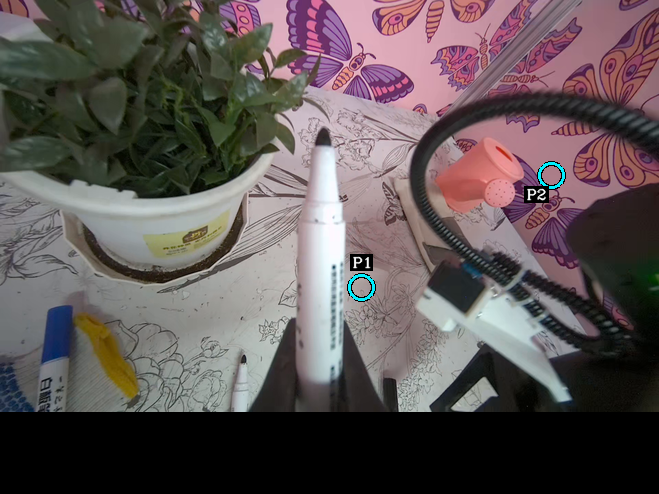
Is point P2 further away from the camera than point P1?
Yes
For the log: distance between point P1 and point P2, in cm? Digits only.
55.4
